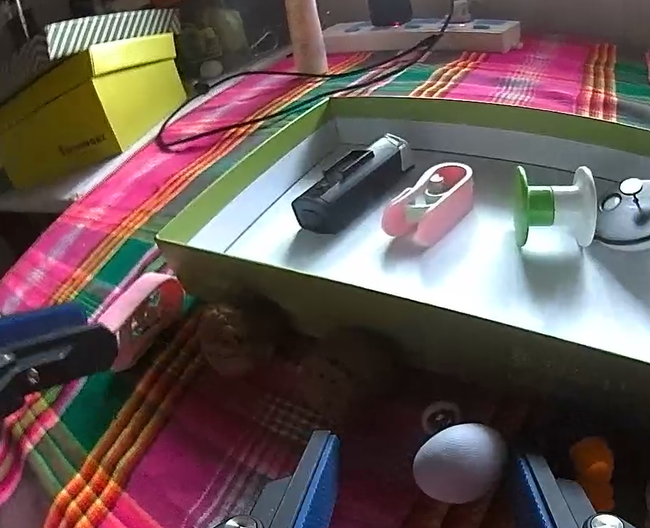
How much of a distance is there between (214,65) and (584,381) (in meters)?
0.631

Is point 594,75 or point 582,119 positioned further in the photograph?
point 594,75

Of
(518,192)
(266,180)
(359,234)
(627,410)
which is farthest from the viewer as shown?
(266,180)

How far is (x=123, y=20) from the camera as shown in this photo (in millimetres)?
416

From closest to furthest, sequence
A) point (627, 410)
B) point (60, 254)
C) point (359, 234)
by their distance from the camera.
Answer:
point (627, 410) < point (359, 234) < point (60, 254)

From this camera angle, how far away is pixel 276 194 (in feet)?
0.797

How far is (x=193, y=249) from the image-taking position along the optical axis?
168mm

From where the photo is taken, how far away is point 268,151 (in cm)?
23.1

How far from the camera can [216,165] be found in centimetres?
31.8

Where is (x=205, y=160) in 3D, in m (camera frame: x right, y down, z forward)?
(-0.097, -0.083, 0.334)

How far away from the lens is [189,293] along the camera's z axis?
20.0 cm

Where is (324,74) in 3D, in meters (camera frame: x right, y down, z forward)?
(-0.009, -0.203, 0.440)

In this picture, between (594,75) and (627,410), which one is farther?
(594,75)

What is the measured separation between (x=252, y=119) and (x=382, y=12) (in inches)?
9.77

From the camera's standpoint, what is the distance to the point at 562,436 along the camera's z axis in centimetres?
10.4

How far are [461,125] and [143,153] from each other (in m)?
0.319

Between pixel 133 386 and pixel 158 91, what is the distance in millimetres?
421

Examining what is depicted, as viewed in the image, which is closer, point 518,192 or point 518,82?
point 518,192

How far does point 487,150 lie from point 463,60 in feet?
0.706

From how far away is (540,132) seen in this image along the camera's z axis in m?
0.199

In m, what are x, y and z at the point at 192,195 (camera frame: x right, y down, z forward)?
(-0.093, -0.049, 0.292)

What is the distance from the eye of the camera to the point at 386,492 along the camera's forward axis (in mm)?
113

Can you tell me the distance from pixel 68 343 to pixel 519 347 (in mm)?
154
